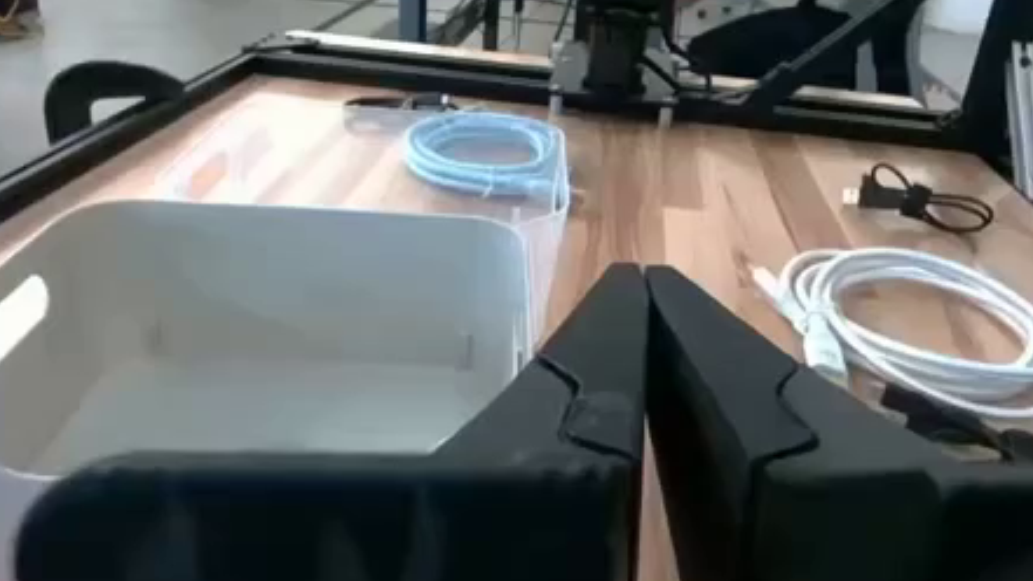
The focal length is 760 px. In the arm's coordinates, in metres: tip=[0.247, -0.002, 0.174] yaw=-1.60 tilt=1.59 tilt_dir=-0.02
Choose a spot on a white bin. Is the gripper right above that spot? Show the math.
White bin: pixel (188, 326)
Spot straight below the gripper: below the image
Offset right in the image ≈ -0.177 m
Offset up in the image ≈ 0.212 m
Image right, in the arm's axes = (cos(yaw), sin(yaw)) = (cos(-1.60), sin(-1.60)) = (-0.029, -1.000)
Image up, in the arm's axes = (-sin(yaw), cos(yaw)) = (1.000, -0.029)
Move = offset right × image right + offset up × image up = -0.177 × (-0.029, -1.000) + 0.212 × (1.000, -0.029) = (0.217, 0.171) m
Target = tip + move = (0.247, -0.002) + (0.217, 0.171) = (0.464, 0.169) m
Length of the move = √(0.217² + 0.171²) = 0.276 m
Lined up (within 0.02 m)? 0.276 ≥ 0.02, so no
